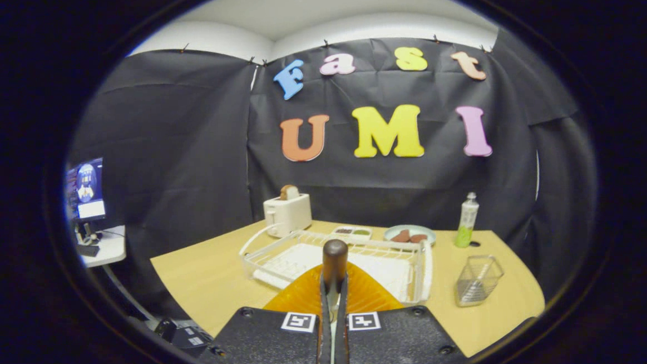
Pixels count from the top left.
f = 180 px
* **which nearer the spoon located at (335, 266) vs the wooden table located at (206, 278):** The spoon.
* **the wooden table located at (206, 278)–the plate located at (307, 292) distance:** 417 mm.
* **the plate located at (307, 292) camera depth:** 90 mm.
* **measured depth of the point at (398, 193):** 809 mm.
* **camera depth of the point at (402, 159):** 794 mm.
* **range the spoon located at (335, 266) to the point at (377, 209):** 807 mm.
